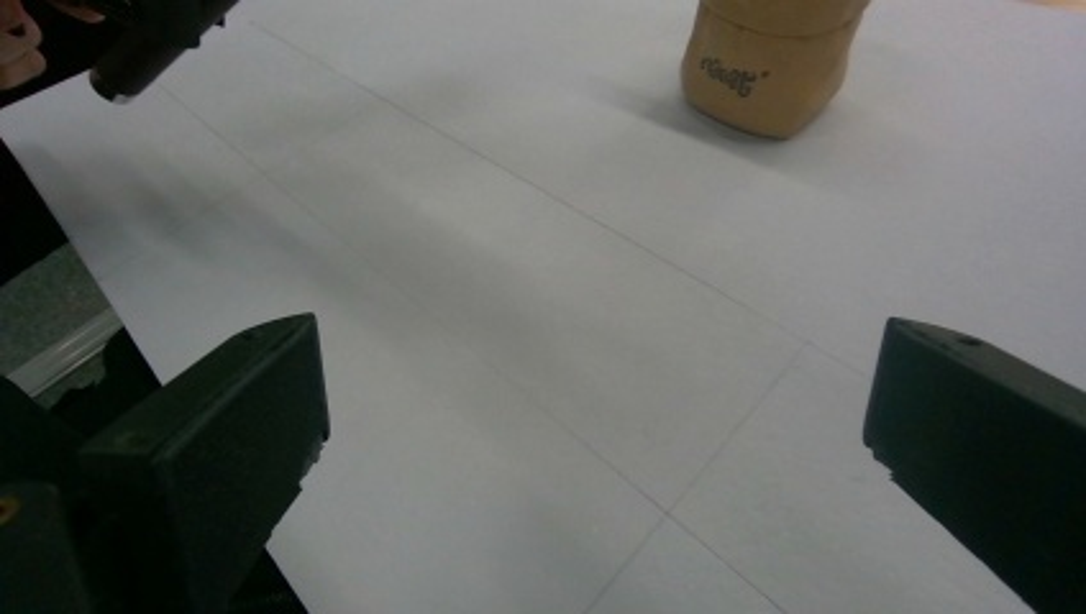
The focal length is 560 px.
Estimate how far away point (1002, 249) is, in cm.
24.0
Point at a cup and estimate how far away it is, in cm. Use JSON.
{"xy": [767, 65], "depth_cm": 26.5}
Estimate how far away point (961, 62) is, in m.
0.32
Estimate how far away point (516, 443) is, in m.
0.22
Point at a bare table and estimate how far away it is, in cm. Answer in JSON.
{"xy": [551, 333], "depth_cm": 24.5}
